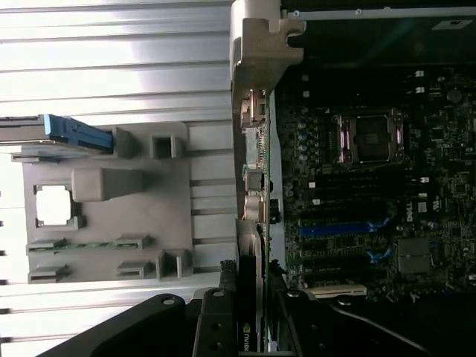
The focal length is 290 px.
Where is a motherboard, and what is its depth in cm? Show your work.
Pixel: (377, 141)
Edges: (375, 68), (375, 300)
Apparent span = 300 - 68 = 232 px
Actual span: about 30.7 cm
Depth = focal length * actual span / apparent span = 290 * 30.7 / 232 = 38.4 cm
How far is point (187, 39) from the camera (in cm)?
39.3
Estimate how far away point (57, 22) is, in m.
0.389
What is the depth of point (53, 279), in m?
0.367
